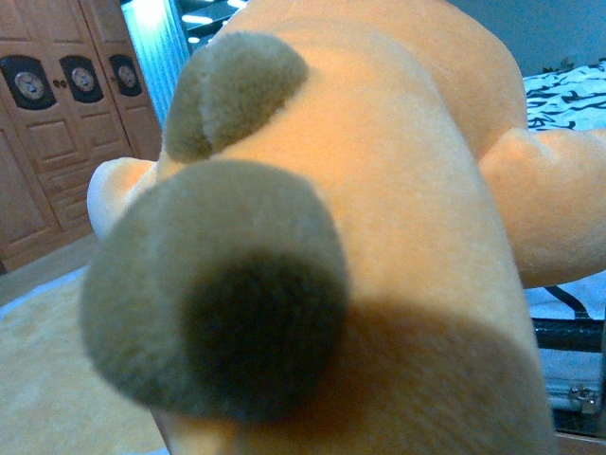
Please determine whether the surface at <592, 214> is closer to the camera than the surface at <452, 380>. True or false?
False

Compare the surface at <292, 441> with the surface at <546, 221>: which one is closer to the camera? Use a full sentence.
Of the surface at <546, 221> and the surface at <292, 441>, the one nearer the lens is the surface at <292, 441>.

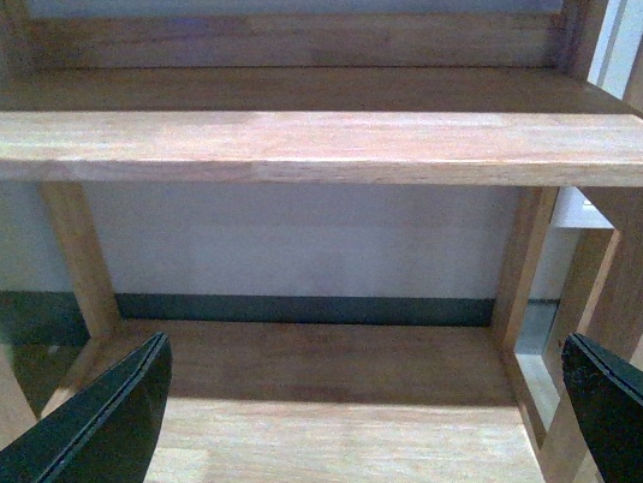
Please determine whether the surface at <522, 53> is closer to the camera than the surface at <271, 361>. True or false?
True

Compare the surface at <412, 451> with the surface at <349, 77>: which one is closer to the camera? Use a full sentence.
Of the surface at <349, 77> and the surface at <412, 451>, the one nearer the lens is the surface at <349, 77>.

